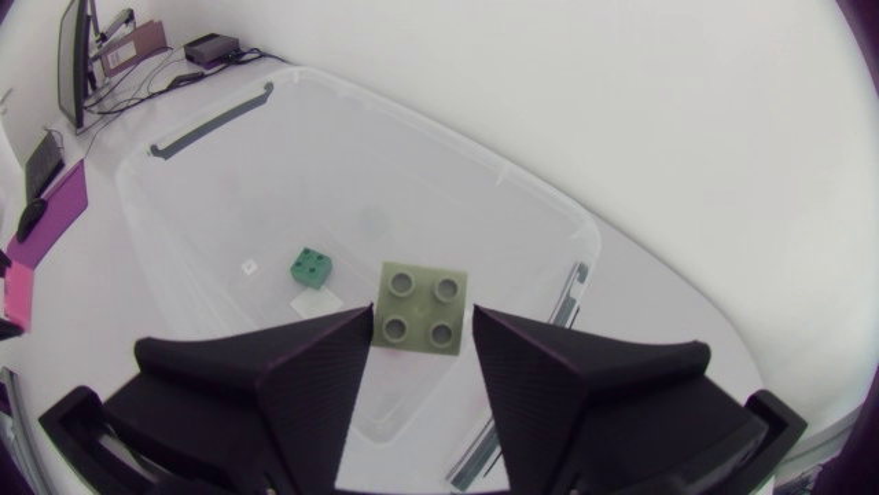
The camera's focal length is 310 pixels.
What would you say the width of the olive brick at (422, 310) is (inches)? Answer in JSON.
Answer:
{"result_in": 1.4}
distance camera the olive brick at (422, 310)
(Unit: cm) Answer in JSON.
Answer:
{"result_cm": 12.7}
